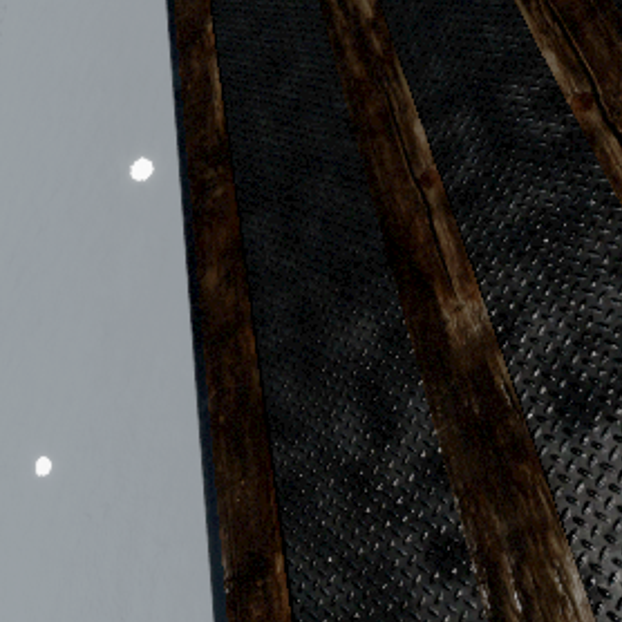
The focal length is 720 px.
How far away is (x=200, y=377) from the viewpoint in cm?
217

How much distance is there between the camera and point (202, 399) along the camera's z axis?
7.03 ft

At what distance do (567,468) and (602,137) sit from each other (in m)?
0.76

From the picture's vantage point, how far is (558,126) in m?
1.80

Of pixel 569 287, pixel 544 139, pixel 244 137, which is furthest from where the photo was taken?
pixel 244 137

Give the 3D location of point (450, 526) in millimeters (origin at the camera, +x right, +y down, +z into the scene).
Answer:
(292, 453, 1644)

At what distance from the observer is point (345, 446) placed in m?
1.84

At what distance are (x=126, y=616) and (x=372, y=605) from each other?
2546mm

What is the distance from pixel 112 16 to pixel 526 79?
17.8 ft

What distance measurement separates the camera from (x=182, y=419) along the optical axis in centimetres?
414

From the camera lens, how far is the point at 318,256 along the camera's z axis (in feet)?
6.83

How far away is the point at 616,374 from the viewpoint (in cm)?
156

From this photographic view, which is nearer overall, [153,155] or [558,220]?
[558,220]

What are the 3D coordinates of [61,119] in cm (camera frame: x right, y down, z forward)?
(-218, -168, 591)

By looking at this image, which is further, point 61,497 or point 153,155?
point 153,155

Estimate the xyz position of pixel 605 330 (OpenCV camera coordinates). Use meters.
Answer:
(0.62, 0.03, 1.60)

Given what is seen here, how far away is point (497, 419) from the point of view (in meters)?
1.64

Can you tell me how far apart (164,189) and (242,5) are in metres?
2.62

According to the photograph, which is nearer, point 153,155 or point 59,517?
point 59,517

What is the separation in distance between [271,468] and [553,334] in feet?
2.55

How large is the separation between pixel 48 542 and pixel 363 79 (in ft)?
10.9

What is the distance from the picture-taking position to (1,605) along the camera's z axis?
4177 millimetres

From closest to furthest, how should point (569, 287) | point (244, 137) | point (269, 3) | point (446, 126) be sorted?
point (569, 287) → point (446, 126) → point (244, 137) → point (269, 3)
